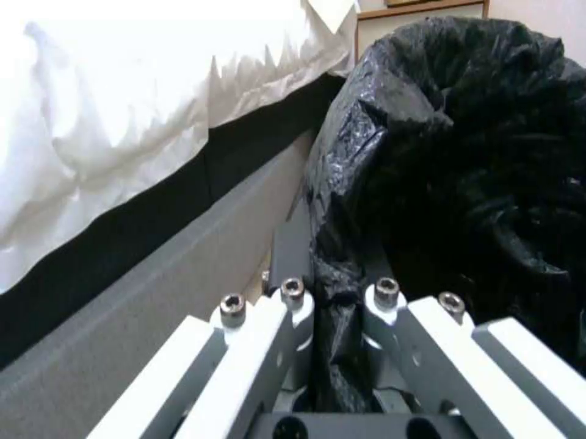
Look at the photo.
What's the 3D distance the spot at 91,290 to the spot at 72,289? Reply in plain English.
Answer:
About 1.0 in, straight-line.
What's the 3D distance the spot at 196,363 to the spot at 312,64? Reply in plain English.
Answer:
About 33.9 in, straight-line.
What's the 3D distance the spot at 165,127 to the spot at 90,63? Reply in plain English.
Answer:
About 4.2 in, straight-line.
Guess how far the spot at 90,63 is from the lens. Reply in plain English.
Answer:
Somewhere near 14.0 in.
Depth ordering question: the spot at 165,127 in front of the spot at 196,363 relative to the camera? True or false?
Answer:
false
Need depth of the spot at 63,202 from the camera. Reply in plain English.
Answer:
Around 14.1 in.
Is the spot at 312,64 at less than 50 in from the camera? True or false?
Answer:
true
